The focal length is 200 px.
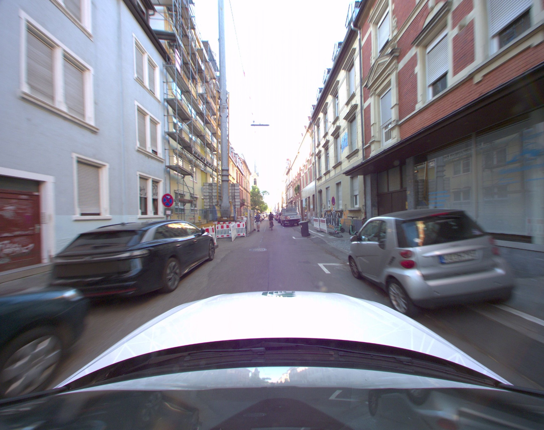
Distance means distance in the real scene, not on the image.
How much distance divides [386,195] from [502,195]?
4.85 meters

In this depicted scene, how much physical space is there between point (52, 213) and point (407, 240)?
928cm

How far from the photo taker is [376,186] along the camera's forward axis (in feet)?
35.7

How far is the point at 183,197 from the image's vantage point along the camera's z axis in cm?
1546

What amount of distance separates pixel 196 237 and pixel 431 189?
8302mm

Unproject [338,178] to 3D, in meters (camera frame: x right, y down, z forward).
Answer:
(4.88, -2.66, 15.81)

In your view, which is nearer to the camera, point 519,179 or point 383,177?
point 519,179

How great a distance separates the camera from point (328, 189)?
62.9 ft

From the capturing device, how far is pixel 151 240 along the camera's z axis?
3999 mm

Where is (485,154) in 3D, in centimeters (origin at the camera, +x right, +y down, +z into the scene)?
(570, -160, 555)

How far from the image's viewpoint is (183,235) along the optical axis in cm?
539

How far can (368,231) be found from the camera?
417 centimetres

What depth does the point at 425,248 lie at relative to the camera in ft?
9.78

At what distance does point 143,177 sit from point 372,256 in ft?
37.2

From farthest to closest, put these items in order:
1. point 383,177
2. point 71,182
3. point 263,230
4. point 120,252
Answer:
point 263,230 > point 383,177 > point 71,182 > point 120,252

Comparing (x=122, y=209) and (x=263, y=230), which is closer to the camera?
(x=122, y=209)

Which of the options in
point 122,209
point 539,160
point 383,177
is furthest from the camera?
point 383,177

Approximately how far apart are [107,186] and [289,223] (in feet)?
63.5

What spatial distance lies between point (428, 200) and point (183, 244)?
8.48m

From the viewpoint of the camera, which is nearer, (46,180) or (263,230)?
(46,180)

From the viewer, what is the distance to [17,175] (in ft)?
17.7

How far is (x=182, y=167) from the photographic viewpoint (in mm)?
13138

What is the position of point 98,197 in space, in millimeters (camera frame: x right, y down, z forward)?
(-7004, -636, 8048)
